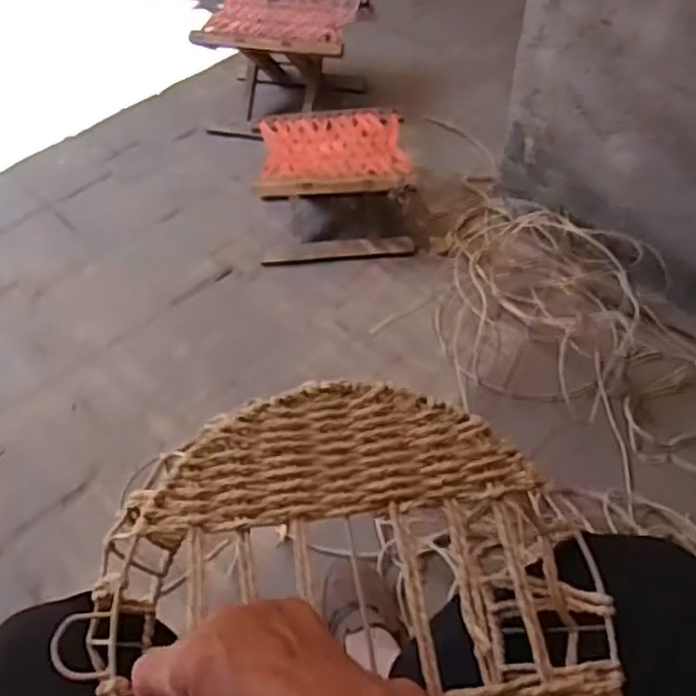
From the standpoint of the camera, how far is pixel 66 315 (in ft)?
4.238

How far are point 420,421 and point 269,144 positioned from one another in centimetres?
96.8

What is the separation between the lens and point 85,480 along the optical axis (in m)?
1.062

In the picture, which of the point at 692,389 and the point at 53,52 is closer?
the point at 692,389

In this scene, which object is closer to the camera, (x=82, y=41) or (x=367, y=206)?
(x=367, y=206)

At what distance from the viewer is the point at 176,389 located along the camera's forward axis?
1181mm

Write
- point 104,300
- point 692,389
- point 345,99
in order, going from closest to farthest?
1. point 692,389
2. point 104,300
3. point 345,99

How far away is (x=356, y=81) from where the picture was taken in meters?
1.787

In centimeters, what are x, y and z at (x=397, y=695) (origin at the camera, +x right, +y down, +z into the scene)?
(2.0, 14.4, 31.7)

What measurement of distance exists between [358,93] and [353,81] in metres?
0.031

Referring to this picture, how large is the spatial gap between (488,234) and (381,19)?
3.504ft

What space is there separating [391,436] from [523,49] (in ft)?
3.246

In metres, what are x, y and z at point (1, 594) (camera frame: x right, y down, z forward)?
(-0.449, 0.318, 0.940)

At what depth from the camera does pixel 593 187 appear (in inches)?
51.70

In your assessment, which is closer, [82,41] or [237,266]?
[237,266]

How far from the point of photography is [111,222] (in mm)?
1467

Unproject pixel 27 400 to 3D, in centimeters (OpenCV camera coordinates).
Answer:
(-51.6, 8.4, 115.6)

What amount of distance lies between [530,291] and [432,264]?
0.611 feet

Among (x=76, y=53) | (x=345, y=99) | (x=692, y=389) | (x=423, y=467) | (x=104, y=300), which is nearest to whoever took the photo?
(x=423, y=467)

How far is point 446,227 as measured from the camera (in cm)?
146.2

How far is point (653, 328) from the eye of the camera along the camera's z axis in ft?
4.284

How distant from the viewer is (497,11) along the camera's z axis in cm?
204.9

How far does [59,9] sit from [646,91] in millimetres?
1845
